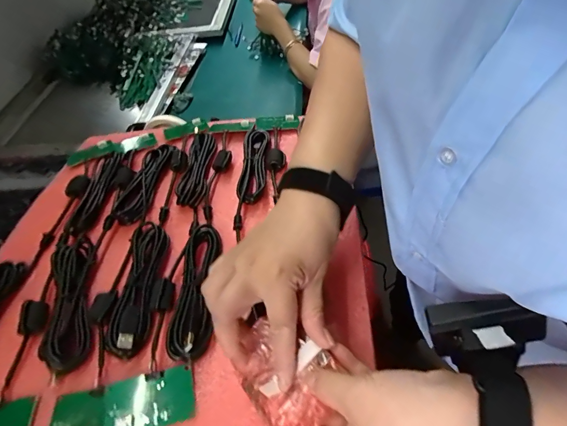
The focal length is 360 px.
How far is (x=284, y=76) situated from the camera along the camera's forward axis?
0.96 m

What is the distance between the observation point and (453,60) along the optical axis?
16.8 centimetres

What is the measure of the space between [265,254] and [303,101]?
0.72 m

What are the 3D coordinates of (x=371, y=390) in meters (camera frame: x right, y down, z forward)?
(0.052, 0.104, 0.204)

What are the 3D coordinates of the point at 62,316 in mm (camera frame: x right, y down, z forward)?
(-213, 100, 372)

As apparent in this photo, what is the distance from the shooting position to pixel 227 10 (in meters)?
1.22

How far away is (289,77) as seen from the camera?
3.153 feet

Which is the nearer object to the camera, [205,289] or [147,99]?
[205,289]

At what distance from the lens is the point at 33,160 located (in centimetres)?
81.2

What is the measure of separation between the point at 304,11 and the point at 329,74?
972 mm

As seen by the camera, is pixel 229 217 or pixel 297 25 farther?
pixel 297 25

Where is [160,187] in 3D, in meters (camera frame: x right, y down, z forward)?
(-0.163, -0.034, 0.498)

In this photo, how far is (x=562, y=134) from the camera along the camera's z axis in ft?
0.42

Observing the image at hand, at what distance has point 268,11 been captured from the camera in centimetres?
95.3

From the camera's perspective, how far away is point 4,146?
2.794 feet

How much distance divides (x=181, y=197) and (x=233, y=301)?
0.772 feet

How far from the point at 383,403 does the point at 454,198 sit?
121 millimetres

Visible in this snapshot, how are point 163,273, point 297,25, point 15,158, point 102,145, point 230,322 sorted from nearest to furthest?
1. point 230,322
2. point 163,273
3. point 102,145
4. point 15,158
5. point 297,25

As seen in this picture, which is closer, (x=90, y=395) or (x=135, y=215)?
(x=90, y=395)

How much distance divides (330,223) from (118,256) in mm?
282

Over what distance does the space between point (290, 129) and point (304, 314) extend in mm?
351

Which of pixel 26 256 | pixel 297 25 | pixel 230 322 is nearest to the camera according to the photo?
pixel 230 322

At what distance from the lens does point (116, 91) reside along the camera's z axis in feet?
3.15
